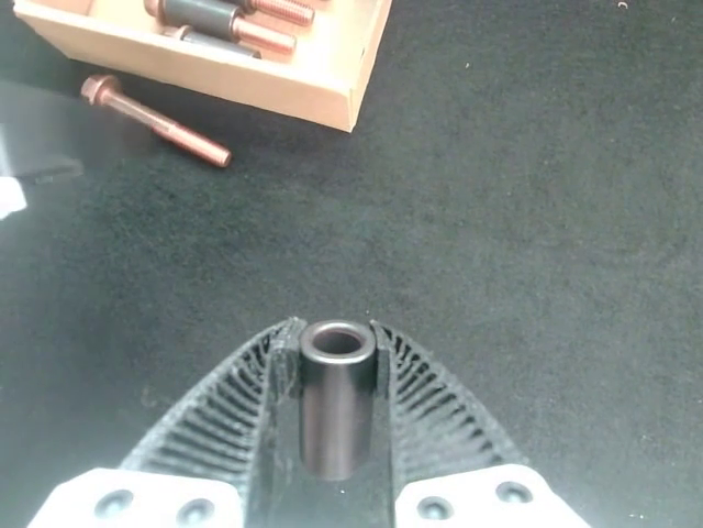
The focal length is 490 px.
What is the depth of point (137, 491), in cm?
7.4
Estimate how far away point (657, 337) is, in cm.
23.3
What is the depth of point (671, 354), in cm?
23.2
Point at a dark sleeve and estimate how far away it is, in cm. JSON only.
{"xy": [335, 408], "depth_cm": 12.1}
